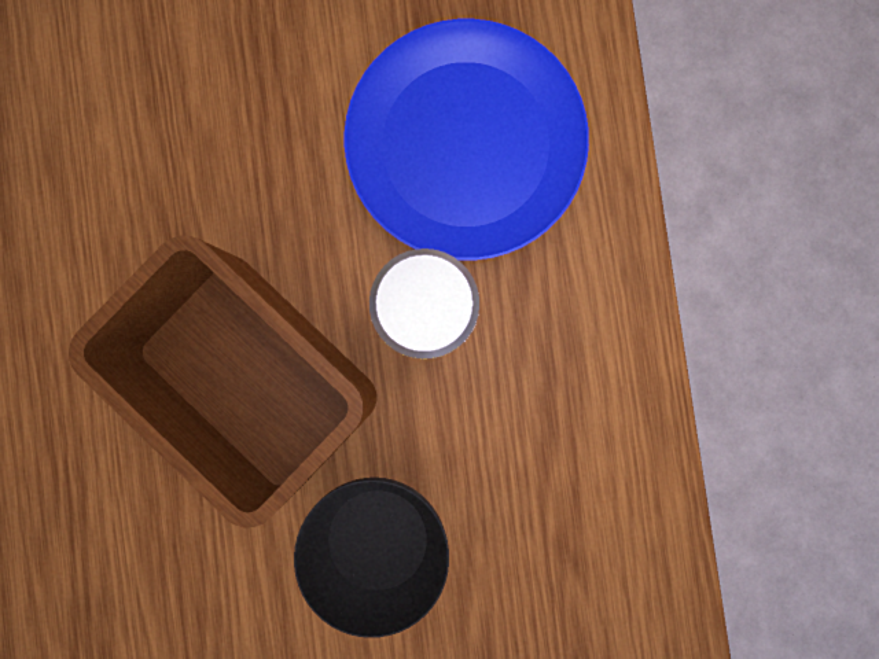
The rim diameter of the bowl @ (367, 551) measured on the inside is 95 millimeters.
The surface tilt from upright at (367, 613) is 25°.
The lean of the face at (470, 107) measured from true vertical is 90°.
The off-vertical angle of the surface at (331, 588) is 33°.
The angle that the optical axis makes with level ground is 88°.
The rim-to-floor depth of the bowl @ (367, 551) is 35 millimeters.
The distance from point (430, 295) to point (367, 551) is 211 millimeters.
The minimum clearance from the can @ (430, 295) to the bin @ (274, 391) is 33 millimeters.
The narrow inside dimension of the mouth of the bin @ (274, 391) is 88 millimeters.
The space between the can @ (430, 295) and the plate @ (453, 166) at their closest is 15 millimeters.
